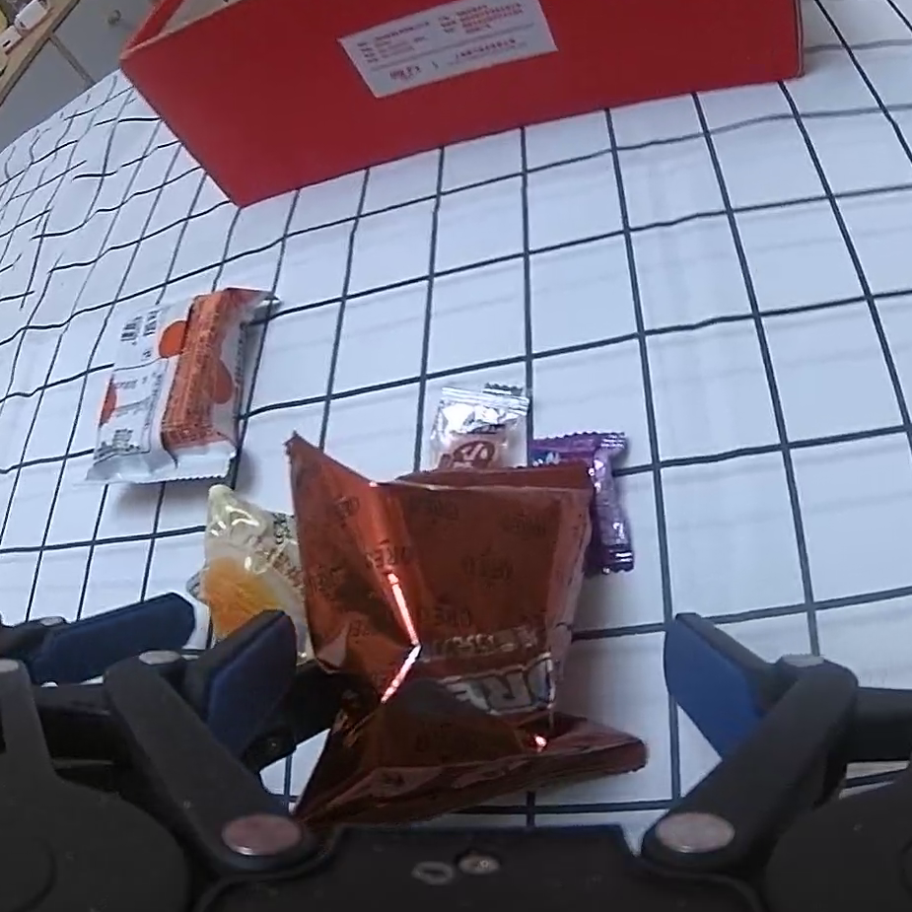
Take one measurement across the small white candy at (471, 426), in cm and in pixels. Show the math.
Physical span ≈ 2.9 cm
Edge pixels: (432, 427), (527, 426)
Apparent span = √((527 − 432)² + (427 − 426)²) = 95 px
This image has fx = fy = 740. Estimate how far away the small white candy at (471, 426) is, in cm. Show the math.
Depth = focal length × physical span ÷ apparent span = 740 × 2.9 ÷ 95 = 22.6 cm
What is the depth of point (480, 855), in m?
0.055
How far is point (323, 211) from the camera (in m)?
0.317
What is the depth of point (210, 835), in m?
0.055
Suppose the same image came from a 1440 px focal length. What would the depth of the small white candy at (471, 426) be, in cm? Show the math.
Depth = focal length × physical span ÷ apparent span = 1440 × 2.9 ÷ 95 = 44.0 cm
